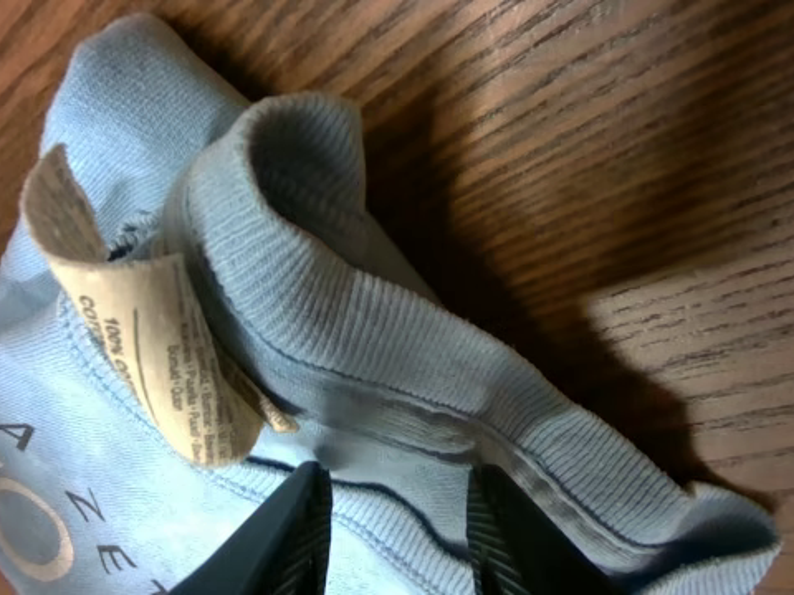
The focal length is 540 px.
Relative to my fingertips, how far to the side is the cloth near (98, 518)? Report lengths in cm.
8.2cm to the left
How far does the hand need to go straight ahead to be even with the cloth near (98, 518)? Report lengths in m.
0.035m
